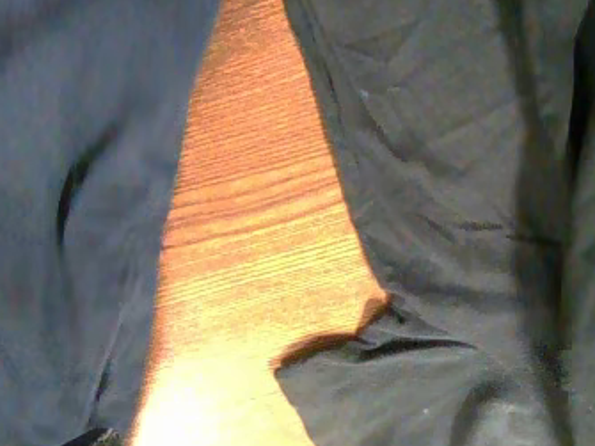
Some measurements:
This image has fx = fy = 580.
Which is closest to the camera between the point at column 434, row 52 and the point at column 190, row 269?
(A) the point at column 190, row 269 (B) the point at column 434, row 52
(B) the point at column 434, row 52
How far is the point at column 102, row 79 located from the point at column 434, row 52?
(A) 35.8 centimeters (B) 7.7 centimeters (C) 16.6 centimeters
(C) 16.6 centimeters
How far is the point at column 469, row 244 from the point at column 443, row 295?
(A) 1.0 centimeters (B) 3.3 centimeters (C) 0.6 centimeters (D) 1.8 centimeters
(B) 3.3 centimeters
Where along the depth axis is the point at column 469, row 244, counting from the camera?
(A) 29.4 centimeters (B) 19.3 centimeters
(A) 29.4 centimeters
